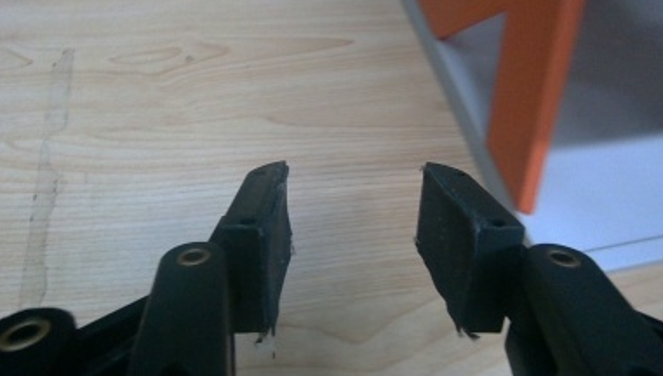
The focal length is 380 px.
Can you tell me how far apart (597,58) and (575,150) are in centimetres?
7.8

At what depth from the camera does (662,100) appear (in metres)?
0.219

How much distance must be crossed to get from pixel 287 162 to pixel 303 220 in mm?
30

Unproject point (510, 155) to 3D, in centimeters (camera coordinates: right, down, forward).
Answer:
(7.8, -1.4, 16.7)

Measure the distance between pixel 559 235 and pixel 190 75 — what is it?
19.5 centimetres

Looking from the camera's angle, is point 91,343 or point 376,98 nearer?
point 91,343

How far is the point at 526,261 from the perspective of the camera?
73 mm

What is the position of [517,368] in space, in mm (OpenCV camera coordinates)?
(34, 33, 71)

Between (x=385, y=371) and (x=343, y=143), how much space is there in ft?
0.337

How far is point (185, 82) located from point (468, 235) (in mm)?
170

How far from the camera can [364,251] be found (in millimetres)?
163

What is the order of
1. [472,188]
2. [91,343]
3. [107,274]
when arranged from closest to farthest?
[91,343] < [472,188] < [107,274]

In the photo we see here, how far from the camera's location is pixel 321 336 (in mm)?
145

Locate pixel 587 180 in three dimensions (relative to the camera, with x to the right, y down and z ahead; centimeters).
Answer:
(12.5, -0.4, 18.7)

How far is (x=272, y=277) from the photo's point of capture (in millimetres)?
83

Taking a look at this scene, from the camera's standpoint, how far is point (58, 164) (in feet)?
0.541

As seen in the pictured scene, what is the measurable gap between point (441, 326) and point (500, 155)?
0.080 m

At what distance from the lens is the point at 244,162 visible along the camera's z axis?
0.581 feet

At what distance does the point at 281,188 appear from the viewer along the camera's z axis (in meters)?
0.095

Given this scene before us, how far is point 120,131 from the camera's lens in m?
0.177

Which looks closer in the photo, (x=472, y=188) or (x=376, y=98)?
(x=472, y=188)

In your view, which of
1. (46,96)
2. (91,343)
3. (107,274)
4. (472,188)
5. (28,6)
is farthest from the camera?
(28,6)

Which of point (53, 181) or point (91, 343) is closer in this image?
point (91, 343)
